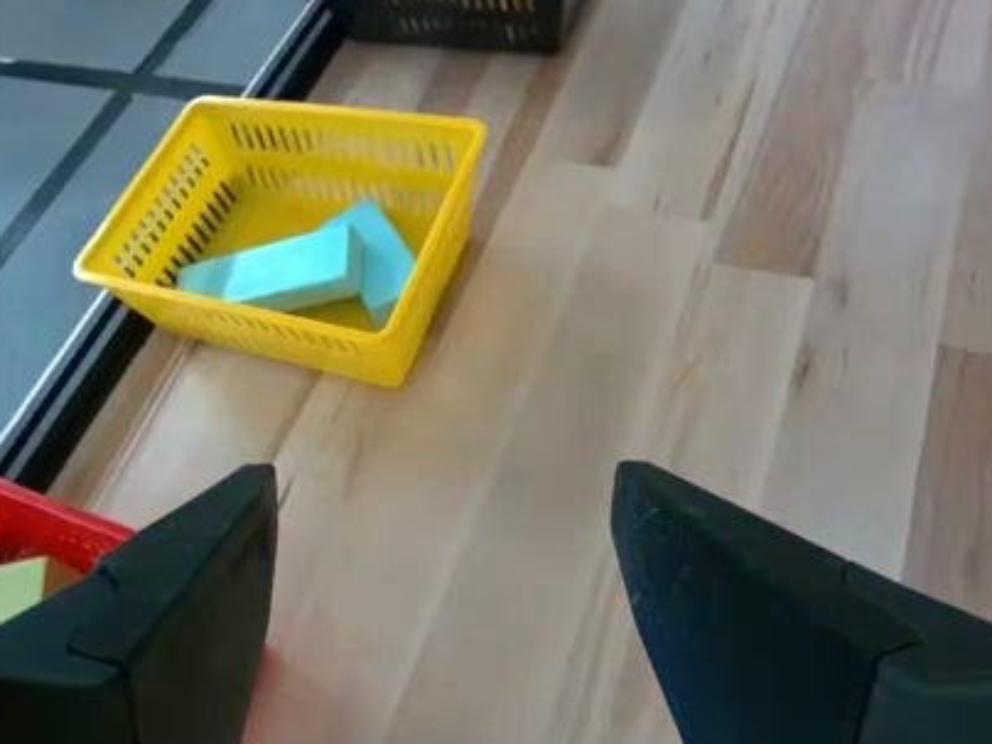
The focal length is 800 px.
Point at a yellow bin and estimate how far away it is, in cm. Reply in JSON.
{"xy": [261, 165], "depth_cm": 39.8}
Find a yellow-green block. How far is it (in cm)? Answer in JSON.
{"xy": [15, 583], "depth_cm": 29.2}
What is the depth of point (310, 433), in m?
0.33
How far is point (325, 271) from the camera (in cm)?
33.9
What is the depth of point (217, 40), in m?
2.10
